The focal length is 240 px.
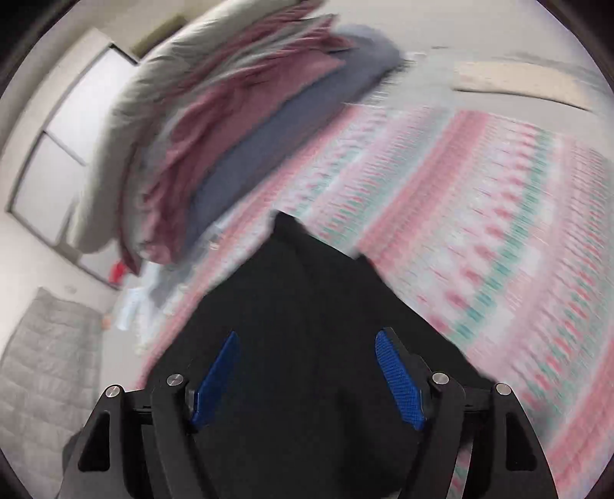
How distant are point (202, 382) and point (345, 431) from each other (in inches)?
6.02

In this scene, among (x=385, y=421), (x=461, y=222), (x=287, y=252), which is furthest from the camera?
(x=287, y=252)

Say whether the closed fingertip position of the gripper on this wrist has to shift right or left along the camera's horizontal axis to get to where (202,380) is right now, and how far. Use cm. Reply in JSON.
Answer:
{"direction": "left", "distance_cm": 3.9}

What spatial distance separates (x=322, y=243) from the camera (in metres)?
0.307

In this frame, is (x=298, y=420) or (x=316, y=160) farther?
(x=316, y=160)

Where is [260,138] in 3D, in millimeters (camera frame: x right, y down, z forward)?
(-102, -272, 450)

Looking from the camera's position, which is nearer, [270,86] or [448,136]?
[448,136]

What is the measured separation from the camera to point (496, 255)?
175mm

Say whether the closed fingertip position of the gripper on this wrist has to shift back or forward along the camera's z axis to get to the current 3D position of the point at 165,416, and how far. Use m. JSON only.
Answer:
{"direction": "back", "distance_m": 0.077}

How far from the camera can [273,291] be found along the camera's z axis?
295 millimetres

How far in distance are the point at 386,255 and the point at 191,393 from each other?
23.6 centimetres

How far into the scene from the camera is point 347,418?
0.556ft

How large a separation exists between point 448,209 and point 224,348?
0.259 meters

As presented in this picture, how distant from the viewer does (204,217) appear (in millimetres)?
488

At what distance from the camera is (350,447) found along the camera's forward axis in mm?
152

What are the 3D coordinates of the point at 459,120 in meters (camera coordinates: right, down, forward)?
(0.244, -0.233, 0.268)

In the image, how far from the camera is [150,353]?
0.473 m

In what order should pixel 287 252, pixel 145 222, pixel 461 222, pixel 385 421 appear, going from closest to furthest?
1. pixel 385 421
2. pixel 461 222
3. pixel 287 252
4. pixel 145 222

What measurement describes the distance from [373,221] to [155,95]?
19.53 inches

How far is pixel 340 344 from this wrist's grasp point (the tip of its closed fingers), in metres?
0.100

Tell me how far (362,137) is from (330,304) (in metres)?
0.331

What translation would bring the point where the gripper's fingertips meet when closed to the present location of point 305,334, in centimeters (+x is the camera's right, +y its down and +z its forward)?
(-0.4, 3.6, 10.9)

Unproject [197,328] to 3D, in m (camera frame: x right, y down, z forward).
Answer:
(-0.173, 0.099, 0.332)

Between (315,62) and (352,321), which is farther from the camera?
(315,62)

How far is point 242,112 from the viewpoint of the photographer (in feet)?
1.283

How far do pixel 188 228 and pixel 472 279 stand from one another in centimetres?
52.4

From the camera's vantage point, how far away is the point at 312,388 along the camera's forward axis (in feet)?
0.663
